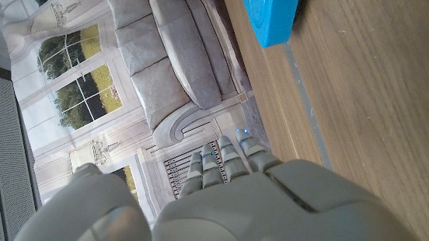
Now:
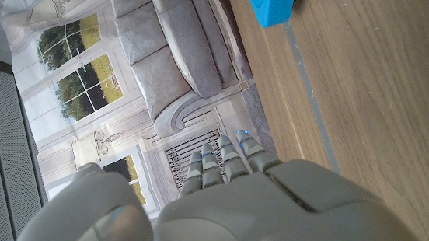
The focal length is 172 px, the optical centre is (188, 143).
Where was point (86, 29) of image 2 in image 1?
[87, 39]
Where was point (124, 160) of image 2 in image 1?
[122, 170]
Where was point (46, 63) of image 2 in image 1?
[45, 72]
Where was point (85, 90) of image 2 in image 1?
[84, 99]
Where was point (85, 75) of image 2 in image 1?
[85, 84]
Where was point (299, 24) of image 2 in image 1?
[298, 45]
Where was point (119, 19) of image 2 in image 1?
[119, 30]
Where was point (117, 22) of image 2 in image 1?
[118, 33]
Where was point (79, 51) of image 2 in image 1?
[79, 61]
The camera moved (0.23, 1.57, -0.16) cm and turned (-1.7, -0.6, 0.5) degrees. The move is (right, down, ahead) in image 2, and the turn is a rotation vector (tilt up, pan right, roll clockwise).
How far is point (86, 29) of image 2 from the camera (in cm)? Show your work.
Same point in image 1: (87, 39)
Lens distortion: small, but non-square pixels can throw off triangulation
Depth by eye ≈ 62.3 cm
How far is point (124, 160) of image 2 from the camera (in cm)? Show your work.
Same point in image 1: (122, 170)
Lens distortion: small
With the camera's turn undone = (122, 170) rotated by (1.7, 0.6, -0.5) degrees = (125, 165)
Parallax in y = 165 - 160 = 5 px, too small to triangulate
Depth by eye ≈ 60.1 cm
